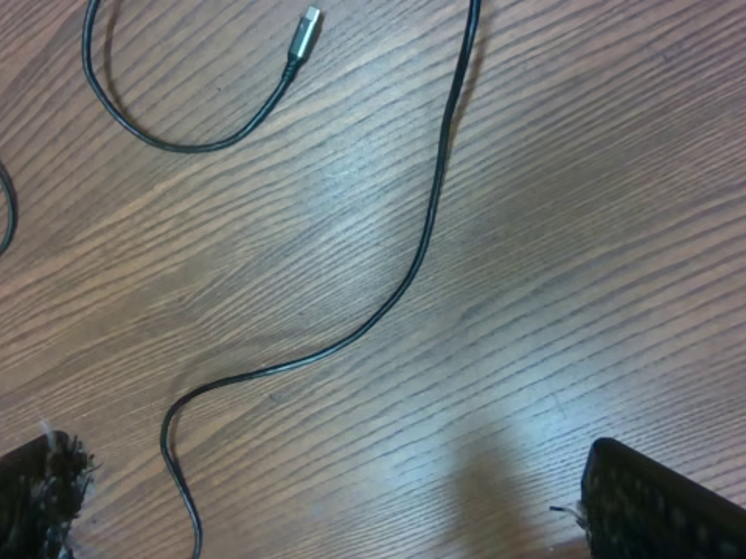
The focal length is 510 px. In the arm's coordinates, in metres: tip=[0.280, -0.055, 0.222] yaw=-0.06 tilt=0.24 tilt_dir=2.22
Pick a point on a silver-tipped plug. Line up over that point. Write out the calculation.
Silver-tipped plug: at (305, 38)
Spot straight below the gripper: (400, 243)
Gap right in the image ≈ -0.059 m
Gap up in the image ≈ 0.120 m
Image right, in the arm's axes = (cos(yaw), sin(yaw)) = (cos(-0.06), sin(-0.06)) = (0.998, -0.060)
Image up, in the arm's axes = (-sin(yaw), cos(yaw)) = (0.060, 0.998)
Move = gap right × image right + gap up × image up = -0.059 × (0.998, -0.060) + 0.120 × (0.060, 0.998) = (-0.052, 0.123) m
New position = tip + move = (0.280, -0.055) + (-0.052, 0.123) = (0.228, 0.068) m
Distance to move = √((-0.052)² + 0.123²) = 0.134 m
Lined up already (within 0.02 m)? 0.134 ≥ 0.02, so no
